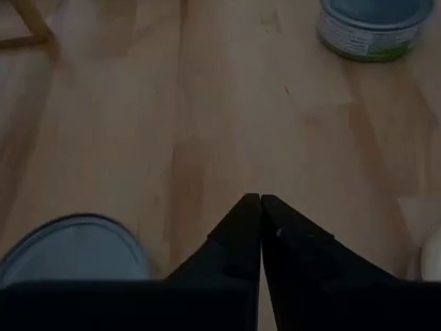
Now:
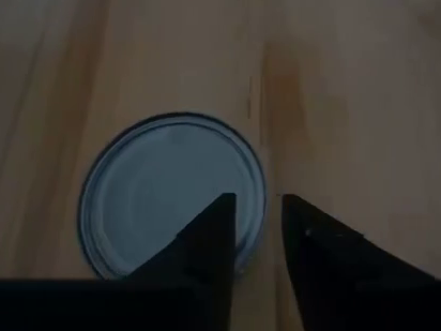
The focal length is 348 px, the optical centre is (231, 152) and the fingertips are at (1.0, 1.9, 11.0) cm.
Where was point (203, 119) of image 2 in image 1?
[101, 222]
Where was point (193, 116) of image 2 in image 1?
[96, 217]
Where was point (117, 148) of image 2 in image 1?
[24, 247]
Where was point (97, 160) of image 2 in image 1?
[4, 259]
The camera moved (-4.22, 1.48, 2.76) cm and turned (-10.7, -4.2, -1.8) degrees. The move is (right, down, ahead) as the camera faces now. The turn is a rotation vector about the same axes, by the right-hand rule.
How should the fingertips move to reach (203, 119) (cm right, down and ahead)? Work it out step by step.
Match in image 1: (101, 222)
Lens distortion: small
Without the rotation = (101, 222) rotated by (10.7, 4.2, 1.8) degrees = (130, 152)
Disparity in x = 130 − 203 = -73 px
Pixels from centre = 130 − 231 = -101 px
Depth = (focal length × move right − pixels from centre × move ahead) ÷ disparity = (348 × (-4.22) − (-101) × 2.76) ÷ (-73) = (-1468.56 − (-278.76)) ÷ (-73) = -1189.8 ÷ (-73) = 16.3 cm
Right of the camera = (x − centre x) × depth ÷ focal length = (203 − 231) × 16.3 ÷ 348 = -1.3 cm
Down from the camera = (y − centre y) × depth ÷ focal length = (119 − 152) × 16.3 ÷ 348 = -1.5 cm
Offset = (right, down, depth) − fingertips = (-1.3, -1.5, 16.3) − (1.0, 1.9, 11.0) = (-2.3, -3.4, 5.3) cm
Is that point where the fingertips would close? no
